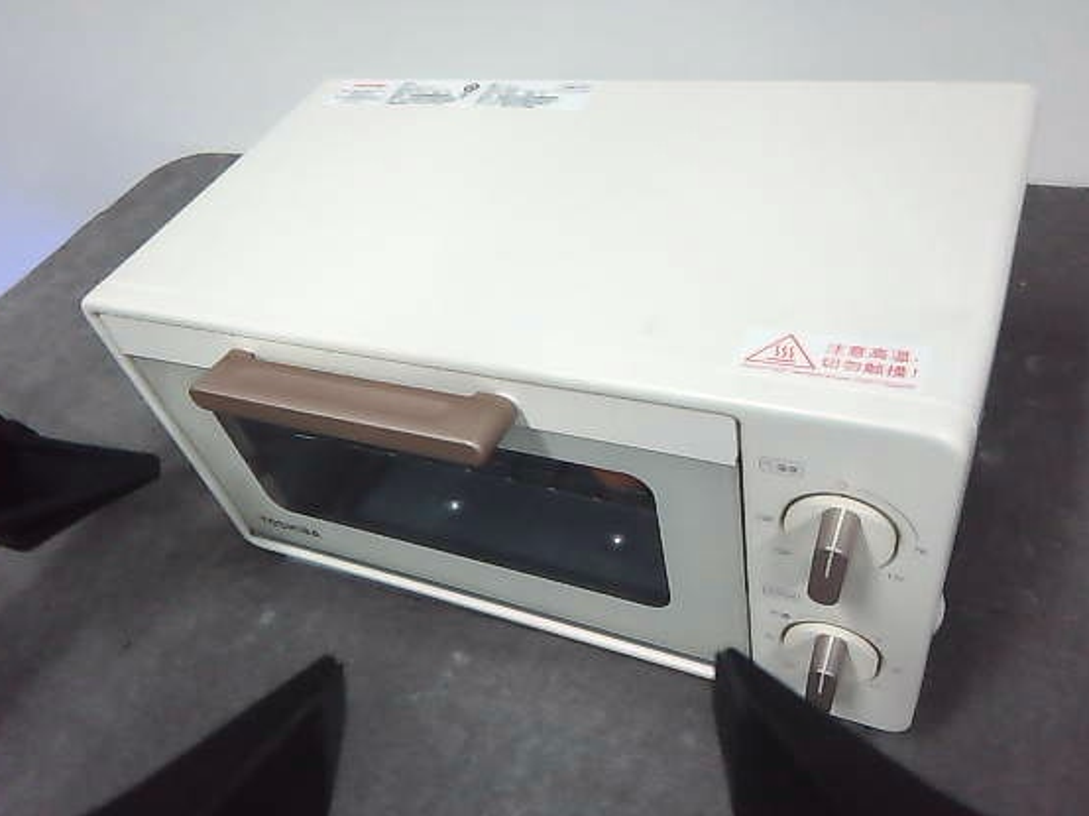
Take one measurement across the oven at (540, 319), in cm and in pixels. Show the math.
Real span ≈ 26.4 cm
Opposite edges: (483, 610), (587, 85)
Apparent span = √((587 - 483)² + (610 - 85)²) = 535 px
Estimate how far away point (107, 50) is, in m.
0.866
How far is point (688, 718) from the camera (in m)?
0.421
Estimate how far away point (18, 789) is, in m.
0.467
